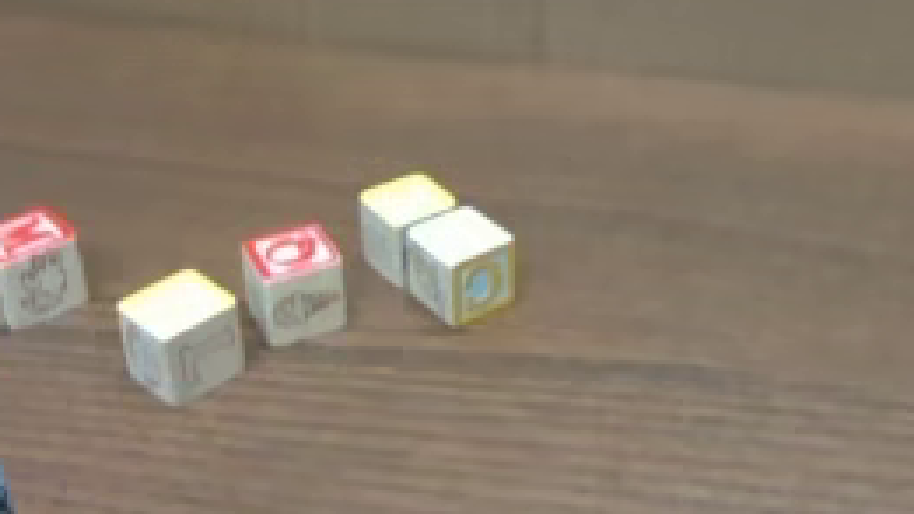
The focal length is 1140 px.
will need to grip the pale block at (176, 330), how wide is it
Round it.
~4cm.

